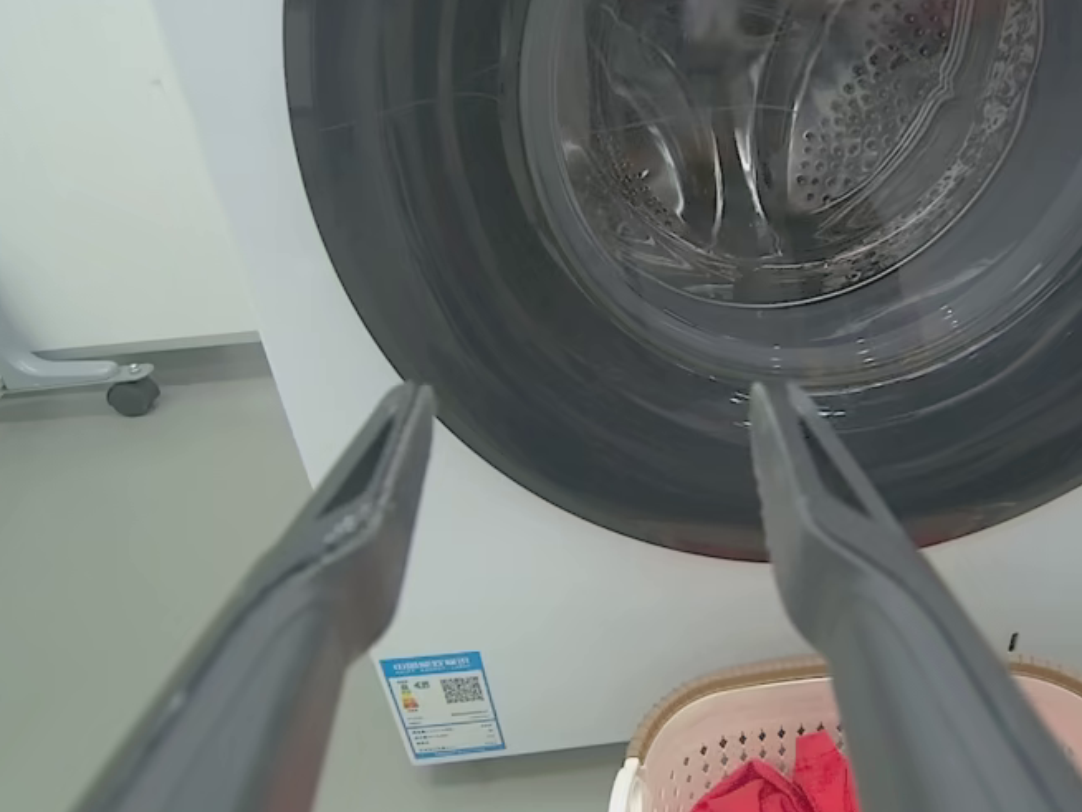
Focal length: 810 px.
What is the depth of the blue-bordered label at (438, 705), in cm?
61.6
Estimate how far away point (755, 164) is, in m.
0.422
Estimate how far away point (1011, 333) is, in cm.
43.5
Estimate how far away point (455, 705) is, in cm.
58.3
